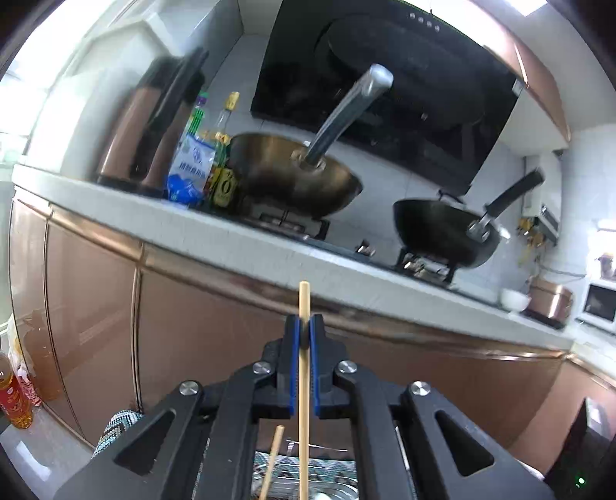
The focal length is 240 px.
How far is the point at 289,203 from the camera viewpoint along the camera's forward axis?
49.1cm

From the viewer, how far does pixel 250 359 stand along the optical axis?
0.872 feet

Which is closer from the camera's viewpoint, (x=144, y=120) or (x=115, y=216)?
(x=115, y=216)

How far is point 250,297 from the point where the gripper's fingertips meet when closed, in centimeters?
13.8

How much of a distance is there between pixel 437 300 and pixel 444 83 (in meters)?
0.632

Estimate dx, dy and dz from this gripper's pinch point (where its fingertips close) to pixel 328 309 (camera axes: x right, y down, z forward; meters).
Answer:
(0.026, 0.022, 0.130)

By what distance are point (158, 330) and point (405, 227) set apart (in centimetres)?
54.9

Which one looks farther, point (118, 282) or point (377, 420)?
point (118, 282)

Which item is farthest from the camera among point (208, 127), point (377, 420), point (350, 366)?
point (208, 127)

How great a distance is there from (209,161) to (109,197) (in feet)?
1.037

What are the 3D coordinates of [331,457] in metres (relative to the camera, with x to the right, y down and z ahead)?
(0.046, 0.348, 0.306)

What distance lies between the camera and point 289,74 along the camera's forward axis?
1.941 ft

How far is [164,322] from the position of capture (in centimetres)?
25.3

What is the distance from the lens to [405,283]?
0.259 meters

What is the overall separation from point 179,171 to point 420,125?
751 millimetres

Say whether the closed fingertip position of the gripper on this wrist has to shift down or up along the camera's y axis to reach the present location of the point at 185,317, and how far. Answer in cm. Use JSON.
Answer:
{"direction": "down", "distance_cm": 3.6}

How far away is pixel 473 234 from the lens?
40.6 centimetres

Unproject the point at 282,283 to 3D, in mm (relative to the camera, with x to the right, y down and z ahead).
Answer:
(-24, 26, 249)

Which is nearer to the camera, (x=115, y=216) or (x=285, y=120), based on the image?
(x=115, y=216)

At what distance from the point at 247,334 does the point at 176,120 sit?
359mm

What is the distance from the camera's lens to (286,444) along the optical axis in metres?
0.289

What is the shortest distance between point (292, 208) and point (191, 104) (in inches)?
12.27

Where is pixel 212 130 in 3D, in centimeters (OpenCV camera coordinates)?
(-24.3, -33.8, 52.1)

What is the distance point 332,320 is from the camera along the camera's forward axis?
0.263 meters

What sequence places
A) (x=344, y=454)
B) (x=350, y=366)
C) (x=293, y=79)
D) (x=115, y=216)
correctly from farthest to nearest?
(x=293, y=79), (x=344, y=454), (x=115, y=216), (x=350, y=366)

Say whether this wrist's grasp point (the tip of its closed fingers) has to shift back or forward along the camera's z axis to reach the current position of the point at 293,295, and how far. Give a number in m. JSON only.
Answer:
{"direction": "forward", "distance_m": 0.125}

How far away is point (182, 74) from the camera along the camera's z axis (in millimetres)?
233
